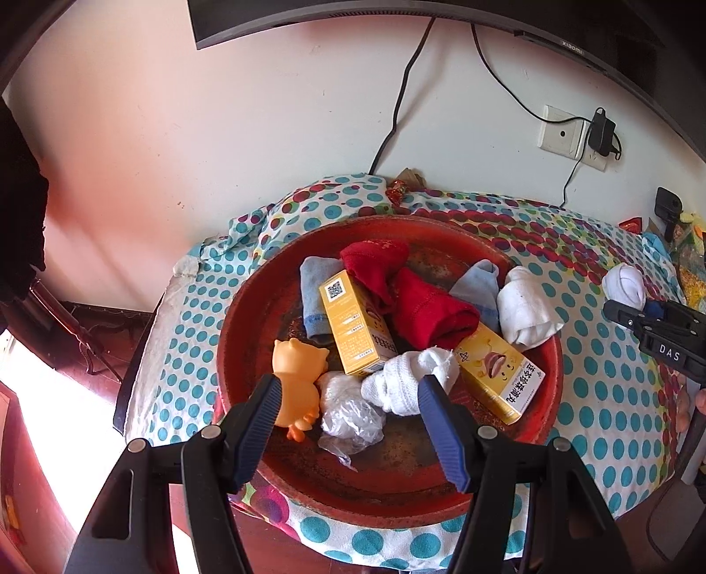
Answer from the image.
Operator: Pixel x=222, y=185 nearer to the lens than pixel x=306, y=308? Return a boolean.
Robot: False
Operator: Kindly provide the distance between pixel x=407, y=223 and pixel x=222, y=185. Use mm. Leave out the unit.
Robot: 397
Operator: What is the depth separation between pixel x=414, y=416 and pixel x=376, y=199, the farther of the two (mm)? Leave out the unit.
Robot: 164
